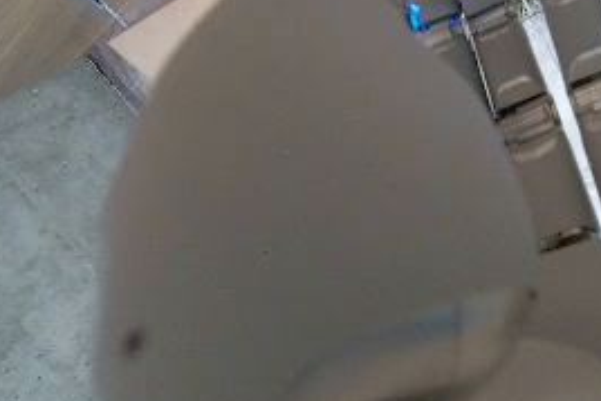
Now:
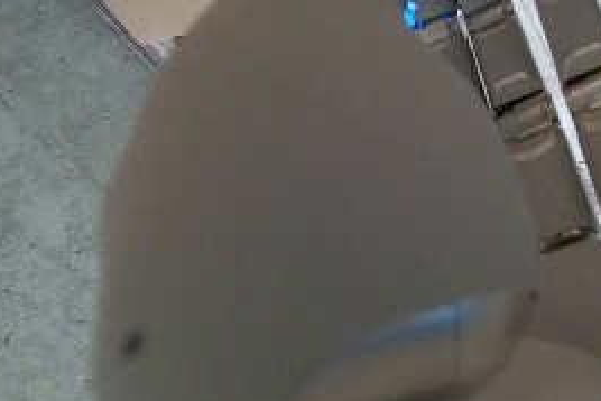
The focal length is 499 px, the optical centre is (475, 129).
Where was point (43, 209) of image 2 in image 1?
[55, 315]
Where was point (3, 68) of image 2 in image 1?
[31, 166]
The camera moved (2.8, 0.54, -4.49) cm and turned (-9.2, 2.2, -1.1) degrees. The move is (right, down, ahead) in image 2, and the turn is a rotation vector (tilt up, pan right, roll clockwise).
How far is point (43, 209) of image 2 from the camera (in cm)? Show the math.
Match in image 1: (55, 315)
Lens distortion: small, but non-square pixels can throw off triangulation
Estimated depth ≈ 82.3 cm
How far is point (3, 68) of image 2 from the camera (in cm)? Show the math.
Match in image 1: (31, 166)
Lens distortion: small
With the camera's turn undone = (31, 166) rotated by (9.2, -2.2, 1.1) degrees = (-6, 77)
Parallax in x = -6 − 3 = -9 px, too small to triangulate
Estimated depth ≈ 81.4 cm
